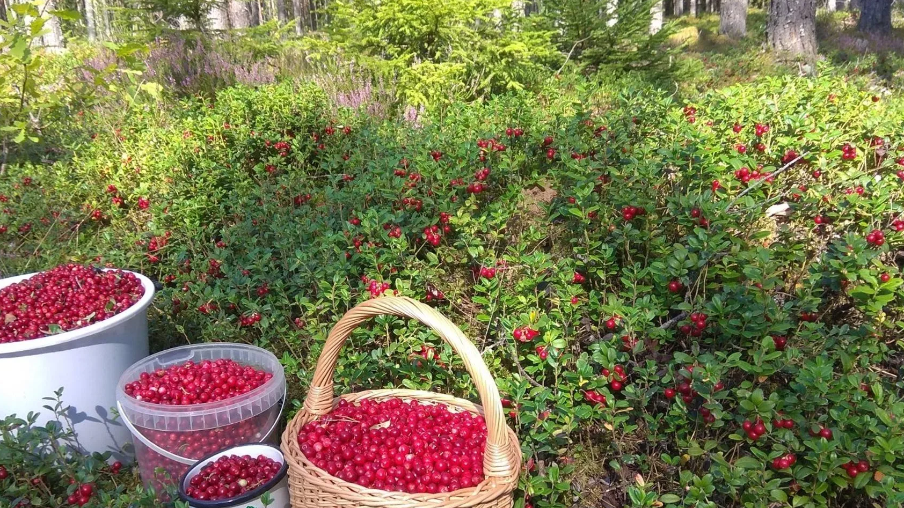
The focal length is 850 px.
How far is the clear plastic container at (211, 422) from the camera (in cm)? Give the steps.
Edge pixels: (123, 421), (283, 367)
True size ≈ 19.9 cm
Apparent size = √((283 - 123)² + (421 - 367)²) = 169 px
Depth = focal length × true size / apparent size = 850 × 19.9 / 169 = 100.1 cm
